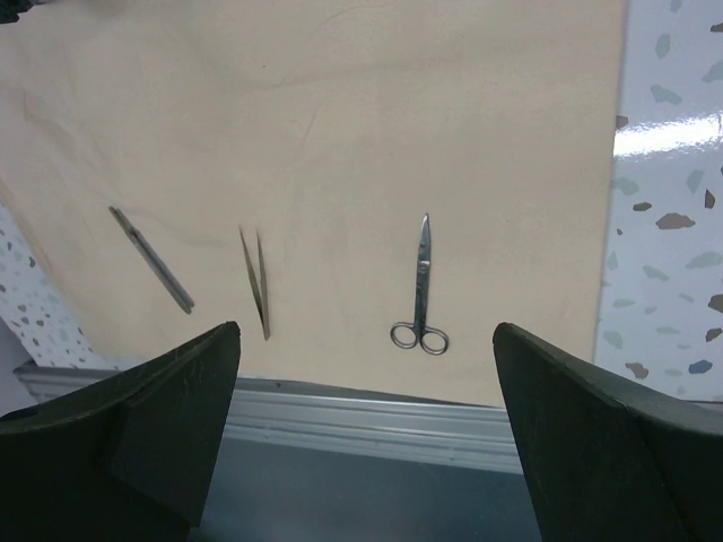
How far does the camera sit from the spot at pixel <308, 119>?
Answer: 0.33 metres.
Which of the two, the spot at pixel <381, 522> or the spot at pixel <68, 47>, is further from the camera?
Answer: The spot at pixel <381, 522>.
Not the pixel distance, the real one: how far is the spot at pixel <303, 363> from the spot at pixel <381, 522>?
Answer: 0.27 metres.
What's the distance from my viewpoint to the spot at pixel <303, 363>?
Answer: 0.47 metres.
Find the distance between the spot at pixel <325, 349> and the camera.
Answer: 0.45 metres.
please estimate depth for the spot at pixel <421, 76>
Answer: 0.29 metres.
